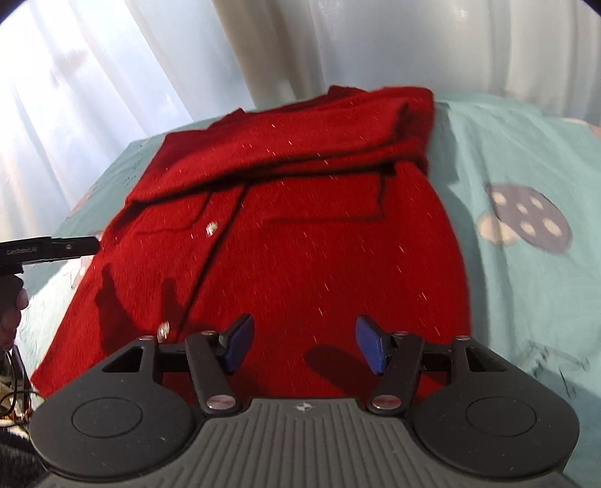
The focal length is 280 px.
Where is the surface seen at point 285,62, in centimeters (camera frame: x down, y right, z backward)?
(-36.7, -3.8, -44.1)

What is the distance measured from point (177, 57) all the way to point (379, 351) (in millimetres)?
664

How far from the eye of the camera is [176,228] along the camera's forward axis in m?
0.304

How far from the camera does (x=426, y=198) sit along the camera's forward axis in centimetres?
21.5

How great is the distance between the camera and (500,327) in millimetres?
151

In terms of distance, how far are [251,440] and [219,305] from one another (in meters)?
0.186

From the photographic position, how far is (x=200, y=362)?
0.073m

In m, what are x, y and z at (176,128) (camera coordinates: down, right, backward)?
(-0.312, -0.321, -0.590)

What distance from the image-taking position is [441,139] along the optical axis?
0.909 feet

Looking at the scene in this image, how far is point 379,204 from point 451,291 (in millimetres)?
101

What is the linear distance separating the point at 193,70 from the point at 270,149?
1.312ft

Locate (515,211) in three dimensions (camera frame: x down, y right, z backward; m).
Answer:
(-0.039, 0.189, -0.197)

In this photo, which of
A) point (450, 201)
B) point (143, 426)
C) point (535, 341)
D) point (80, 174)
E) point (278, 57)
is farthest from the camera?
point (80, 174)

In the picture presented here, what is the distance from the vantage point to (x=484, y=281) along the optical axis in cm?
17.2

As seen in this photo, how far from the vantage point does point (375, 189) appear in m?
0.241

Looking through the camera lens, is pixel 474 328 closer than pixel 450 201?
Yes

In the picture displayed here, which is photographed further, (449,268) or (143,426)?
(449,268)

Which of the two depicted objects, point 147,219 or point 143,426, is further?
point 147,219

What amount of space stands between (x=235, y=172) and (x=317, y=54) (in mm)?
317

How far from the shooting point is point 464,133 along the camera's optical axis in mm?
273

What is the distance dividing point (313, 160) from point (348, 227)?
8.4cm

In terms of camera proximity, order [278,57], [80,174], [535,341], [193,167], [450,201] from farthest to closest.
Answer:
[80,174], [278,57], [193,167], [450,201], [535,341]

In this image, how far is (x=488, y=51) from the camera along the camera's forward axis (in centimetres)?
29.4
